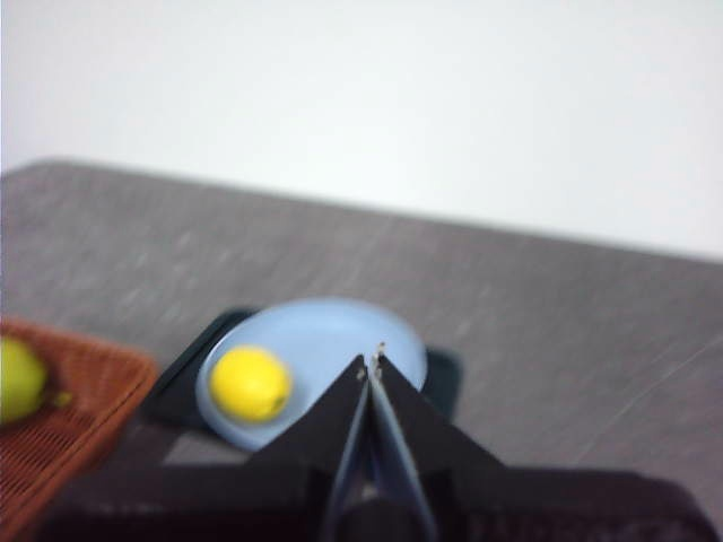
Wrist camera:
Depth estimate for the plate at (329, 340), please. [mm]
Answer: 520mm
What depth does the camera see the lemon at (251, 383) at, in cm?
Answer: 40.5cm
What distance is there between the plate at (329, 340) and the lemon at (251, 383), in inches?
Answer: 5.0in
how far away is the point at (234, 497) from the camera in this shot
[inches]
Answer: 2.1in
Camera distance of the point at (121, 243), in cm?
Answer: 70.4cm
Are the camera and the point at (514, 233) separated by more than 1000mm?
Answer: nope
